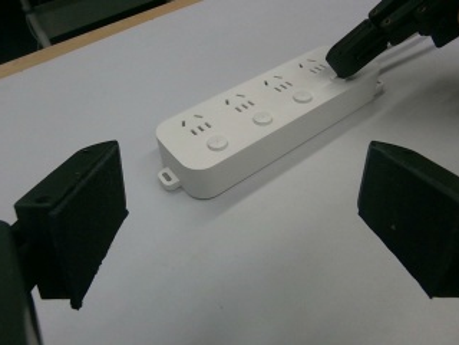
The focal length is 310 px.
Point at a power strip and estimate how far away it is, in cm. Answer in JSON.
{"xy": [221, 140], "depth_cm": 22.7}
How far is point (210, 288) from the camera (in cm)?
18.7
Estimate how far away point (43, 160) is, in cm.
28.3
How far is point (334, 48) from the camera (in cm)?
25.6
